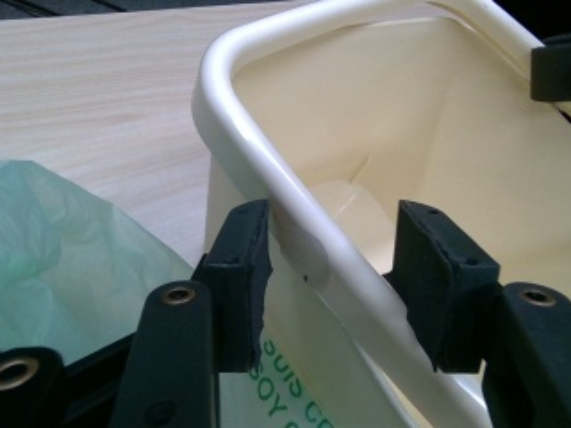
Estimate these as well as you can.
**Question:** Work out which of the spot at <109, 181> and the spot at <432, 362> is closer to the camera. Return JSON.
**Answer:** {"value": "spot at <432, 362>"}

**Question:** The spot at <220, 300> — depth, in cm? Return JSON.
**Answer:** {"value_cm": 7.5}

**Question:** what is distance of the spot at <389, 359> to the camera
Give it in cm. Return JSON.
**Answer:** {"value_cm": 8.8}

